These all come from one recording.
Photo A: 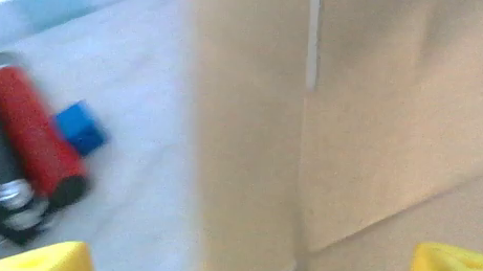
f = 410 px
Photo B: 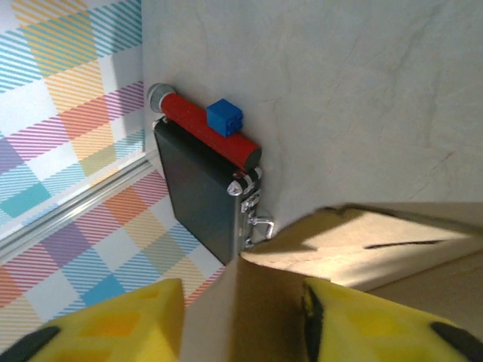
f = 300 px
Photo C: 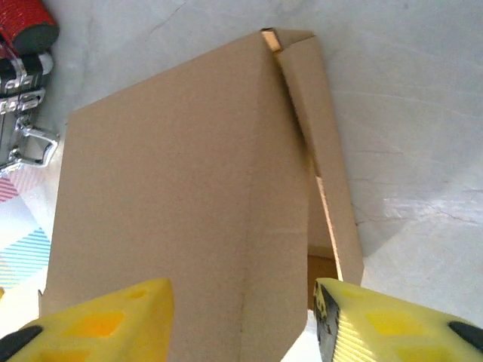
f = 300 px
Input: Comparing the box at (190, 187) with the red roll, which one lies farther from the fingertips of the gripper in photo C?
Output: the red roll
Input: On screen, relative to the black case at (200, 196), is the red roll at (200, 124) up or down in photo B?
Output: up
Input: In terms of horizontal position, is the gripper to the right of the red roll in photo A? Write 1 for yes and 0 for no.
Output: 1
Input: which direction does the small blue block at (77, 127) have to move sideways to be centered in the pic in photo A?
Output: right
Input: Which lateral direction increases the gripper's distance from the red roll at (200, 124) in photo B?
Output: right
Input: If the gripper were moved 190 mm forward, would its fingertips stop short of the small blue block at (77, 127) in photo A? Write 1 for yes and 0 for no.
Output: 1
